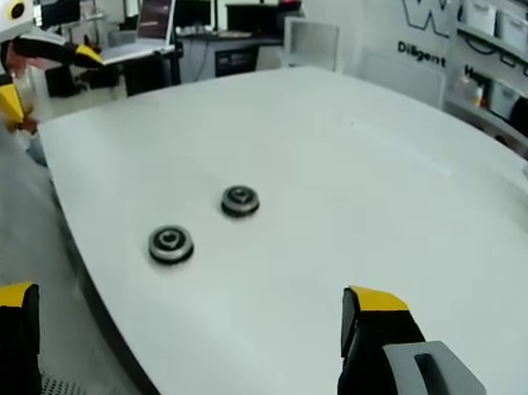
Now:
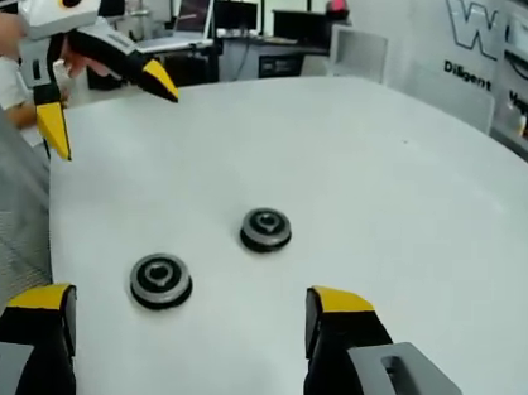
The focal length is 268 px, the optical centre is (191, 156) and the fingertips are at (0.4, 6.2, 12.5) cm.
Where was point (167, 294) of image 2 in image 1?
[178, 252]
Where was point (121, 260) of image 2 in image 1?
[134, 235]
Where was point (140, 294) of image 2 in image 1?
[157, 254]
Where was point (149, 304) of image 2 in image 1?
[164, 261]
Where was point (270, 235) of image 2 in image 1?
[244, 204]
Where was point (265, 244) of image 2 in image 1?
[241, 210]
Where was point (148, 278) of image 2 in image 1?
[162, 242]
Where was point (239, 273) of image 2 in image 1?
[224, 233]
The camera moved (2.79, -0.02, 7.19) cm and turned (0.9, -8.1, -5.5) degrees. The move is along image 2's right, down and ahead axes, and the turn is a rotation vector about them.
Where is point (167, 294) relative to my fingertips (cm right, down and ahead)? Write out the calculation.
Same point in image 1: (178, 252)
Lens distortion: noticeable, but triangulation still works here
Corrected for the turn = (178, 252) rotated by (-0.9, 8.1, 5.5) degrees = (207, 257)
Shift in x = 207 - 167 = 40 px
Pixels from centre = 207 - 191 = 16 px
Depth = (focal length * move right - pixels from centre * move ahead) / shift = (268 * 2.79 - 16 * 7.19) / 40 = (747.72 - 115.04) / 40 = 632.68 / 40 = 15.8 cm
Right of the camera ≈ -1.5 cm
Down from the camera ≈ 9.0 cm
Offset = (right, down, depth) - fingertips = (-1.5, 9.0, 15.8) - (0.4, 6.2, 12.5) = (-1.9, 2.8, 3.3) cm
Would the fingertips close on that exact spot? no
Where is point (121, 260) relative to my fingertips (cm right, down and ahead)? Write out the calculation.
Same point in image 1: (134, 235)
Lens distortion: small
Corrected for the turn = (134, 235) rotated by (-0.9, 8.1, 5.5) degrees = (165, 234)
Shift in x = 165 - 121 = 44 px
Pixels from centre = 165 - 191 = -26 px
Depth = (focal length * move right - pixels from centre * move ahead) / shift = (268 * 2.79 - (-26) * 7.19) / 44 = (747.72 - (-186.94)) / 44 = 934.66 / 44 = 21.2 cm
Right of the camera ≈ -5.9 cm
Down from the camera ≈ 8.9 cm
Offset = (right, down, depth) - fingertips = (-5.9, 8.9, 21.2) - (0.4, 6.2, 12.5) = (-6.3, 2.7, 8.7) cm
Would the fingertips close on that exact spot? no
